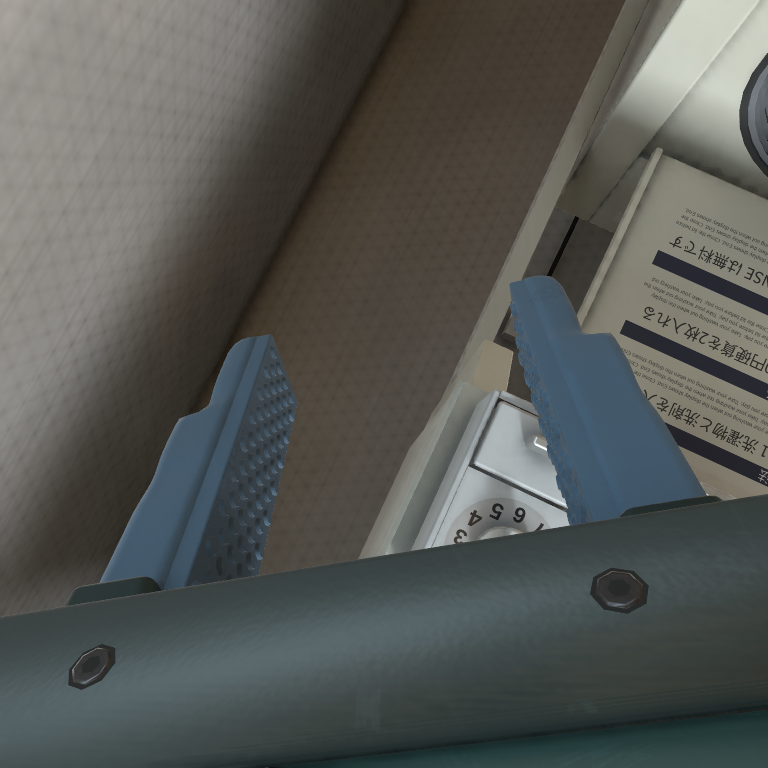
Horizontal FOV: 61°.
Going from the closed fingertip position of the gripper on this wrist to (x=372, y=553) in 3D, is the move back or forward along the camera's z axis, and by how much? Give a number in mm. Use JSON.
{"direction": "forward", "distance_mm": 351}

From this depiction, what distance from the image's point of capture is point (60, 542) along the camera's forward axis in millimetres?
850

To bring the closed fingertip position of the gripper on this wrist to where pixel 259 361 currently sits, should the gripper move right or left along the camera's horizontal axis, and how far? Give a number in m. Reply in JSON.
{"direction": "left", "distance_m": 0.030}

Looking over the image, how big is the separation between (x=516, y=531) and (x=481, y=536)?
1.8cm

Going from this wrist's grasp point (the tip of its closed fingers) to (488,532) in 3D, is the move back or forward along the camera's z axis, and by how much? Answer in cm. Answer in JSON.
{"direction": "forward", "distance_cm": 16.1}

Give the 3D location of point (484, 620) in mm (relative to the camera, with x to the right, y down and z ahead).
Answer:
(9, 21, 58)

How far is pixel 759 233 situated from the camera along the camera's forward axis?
2.413ft

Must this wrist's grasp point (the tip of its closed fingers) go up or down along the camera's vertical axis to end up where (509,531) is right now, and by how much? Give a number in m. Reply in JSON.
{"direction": "down", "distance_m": 0.078}

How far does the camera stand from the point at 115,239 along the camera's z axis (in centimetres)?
65.4

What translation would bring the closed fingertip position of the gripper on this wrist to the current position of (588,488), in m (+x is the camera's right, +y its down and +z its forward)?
(0.024, 0.023, -0.066)

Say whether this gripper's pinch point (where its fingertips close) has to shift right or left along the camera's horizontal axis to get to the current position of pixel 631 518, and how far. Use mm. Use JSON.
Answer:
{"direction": "right", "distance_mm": 21}

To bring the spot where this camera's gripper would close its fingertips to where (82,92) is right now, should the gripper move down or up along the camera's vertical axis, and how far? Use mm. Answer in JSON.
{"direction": "up", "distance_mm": 219}

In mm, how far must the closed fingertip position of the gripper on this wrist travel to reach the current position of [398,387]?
979

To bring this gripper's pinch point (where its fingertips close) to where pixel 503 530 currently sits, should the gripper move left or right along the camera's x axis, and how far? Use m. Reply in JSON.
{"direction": "right", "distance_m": 0.054}

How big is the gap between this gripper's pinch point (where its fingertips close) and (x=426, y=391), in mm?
981

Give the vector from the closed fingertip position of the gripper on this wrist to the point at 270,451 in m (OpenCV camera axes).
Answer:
(-0.026, 0.023, -0.021)

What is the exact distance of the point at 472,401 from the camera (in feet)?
1.270

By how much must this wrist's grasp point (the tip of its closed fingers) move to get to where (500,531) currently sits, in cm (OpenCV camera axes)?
(5.2, 7.9, 16.1)
